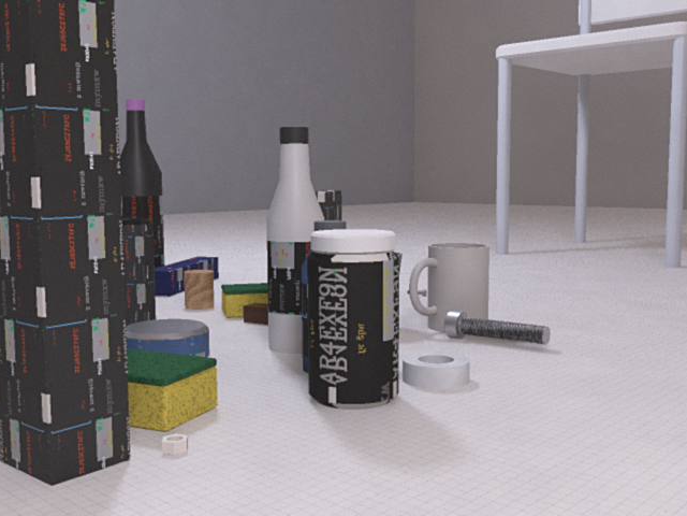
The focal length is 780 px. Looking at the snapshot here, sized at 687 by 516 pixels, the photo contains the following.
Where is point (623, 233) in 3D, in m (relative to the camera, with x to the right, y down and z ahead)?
(0.832, -0.072, 2.324)

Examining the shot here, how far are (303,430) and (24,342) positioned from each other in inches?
7.94

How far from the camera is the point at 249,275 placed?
141.8 centimetres

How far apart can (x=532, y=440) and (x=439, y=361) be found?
0.179 meters

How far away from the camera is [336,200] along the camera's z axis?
39.85 inches

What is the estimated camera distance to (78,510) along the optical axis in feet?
1.415

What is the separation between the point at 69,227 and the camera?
1.514ft

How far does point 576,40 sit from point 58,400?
139.5cm

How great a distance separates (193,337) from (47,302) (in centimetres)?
29.7

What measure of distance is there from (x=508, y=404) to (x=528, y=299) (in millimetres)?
536

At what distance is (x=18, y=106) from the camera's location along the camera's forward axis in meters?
0.450

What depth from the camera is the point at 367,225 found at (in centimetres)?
277.2

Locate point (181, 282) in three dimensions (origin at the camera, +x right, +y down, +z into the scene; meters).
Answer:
(-0.253, 0.038, 1.222)

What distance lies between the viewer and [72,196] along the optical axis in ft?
1.515

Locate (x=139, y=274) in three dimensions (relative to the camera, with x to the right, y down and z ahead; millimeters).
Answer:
(-227, 18, 866)

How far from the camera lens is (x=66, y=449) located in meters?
0.469

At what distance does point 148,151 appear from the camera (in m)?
1.237
